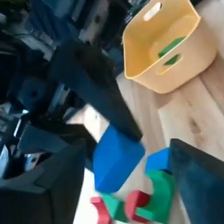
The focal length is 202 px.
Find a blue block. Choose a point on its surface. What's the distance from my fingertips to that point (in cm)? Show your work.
Where the fingertips would meet: at (130, 149), depth ≈ 11.0 cm
Blue block: at (116, 158), depth ≈ 11.0 cm
Forward = object depth − fingertip depth = 11.0 − 11.0 = 0.0 cm
Right of the fingertips ≈ -0.7 cm
Down from the fingertips ≈ 0.5 cm
Distance = √(forward² + right² + down²) = √(0.0² + (-0.7)² + 0.5²) = 0.9 cm
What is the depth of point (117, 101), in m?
0.135
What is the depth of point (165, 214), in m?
0.246
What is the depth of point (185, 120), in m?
0.304
